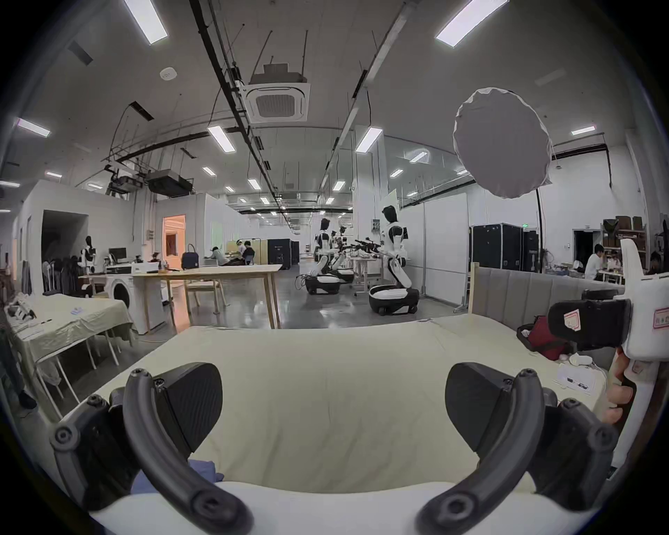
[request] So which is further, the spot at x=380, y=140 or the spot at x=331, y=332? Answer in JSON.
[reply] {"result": "spot at x=380, y=140"}
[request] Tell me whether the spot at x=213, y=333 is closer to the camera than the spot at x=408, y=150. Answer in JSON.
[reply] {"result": true}
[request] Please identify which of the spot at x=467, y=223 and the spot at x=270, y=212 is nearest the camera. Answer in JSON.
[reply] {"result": "spot at x=467, y=223"}
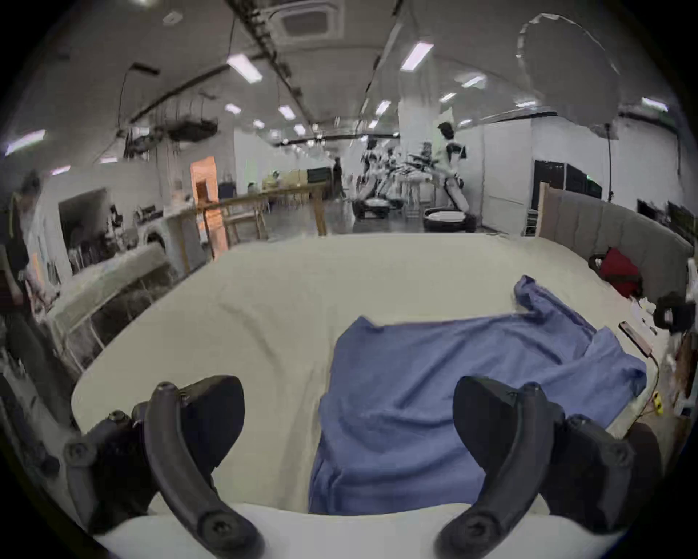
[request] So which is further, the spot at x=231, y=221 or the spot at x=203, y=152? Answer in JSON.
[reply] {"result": "spot at x=203, y=152"}
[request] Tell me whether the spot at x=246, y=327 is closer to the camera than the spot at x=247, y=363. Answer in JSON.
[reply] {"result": false}
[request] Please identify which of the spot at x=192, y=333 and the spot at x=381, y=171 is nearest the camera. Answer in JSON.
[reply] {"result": "spot at x=192, y=333"}
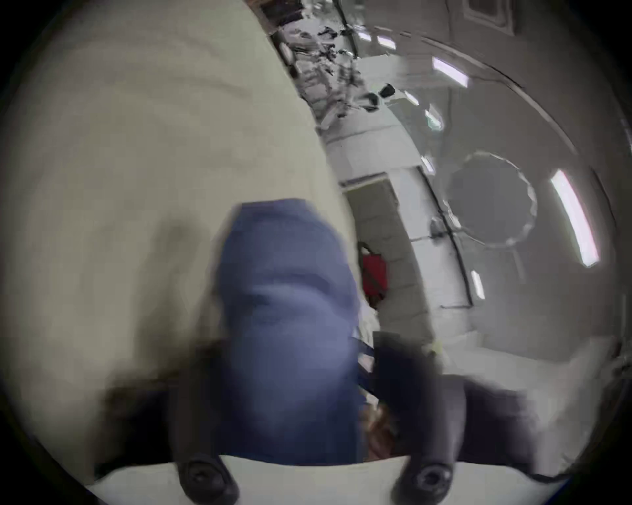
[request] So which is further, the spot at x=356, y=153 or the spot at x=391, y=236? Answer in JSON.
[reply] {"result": "spot at x=356, y=153"}
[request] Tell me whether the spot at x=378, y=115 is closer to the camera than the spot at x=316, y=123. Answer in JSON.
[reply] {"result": false}
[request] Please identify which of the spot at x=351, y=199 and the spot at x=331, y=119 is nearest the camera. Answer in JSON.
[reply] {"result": "spot at x=351, y=199"}
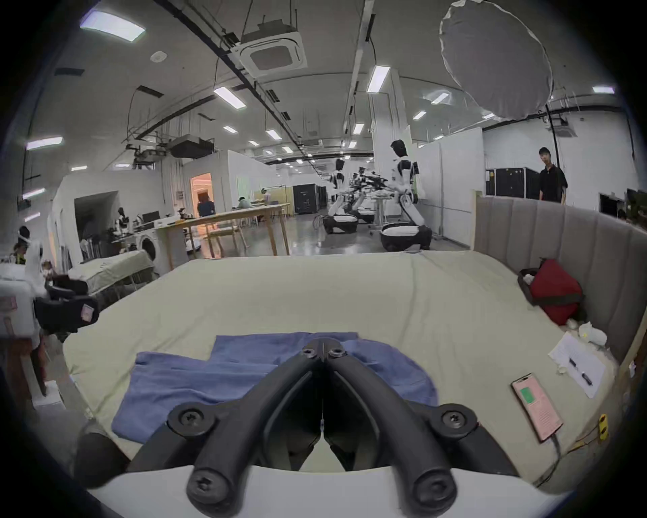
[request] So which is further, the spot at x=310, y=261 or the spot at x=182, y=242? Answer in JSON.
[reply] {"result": "spot at x=182, y=242"}
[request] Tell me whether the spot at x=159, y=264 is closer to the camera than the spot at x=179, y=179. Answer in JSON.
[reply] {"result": true}
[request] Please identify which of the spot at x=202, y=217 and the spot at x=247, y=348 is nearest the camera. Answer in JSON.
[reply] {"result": "spot at x=247, y=348"}
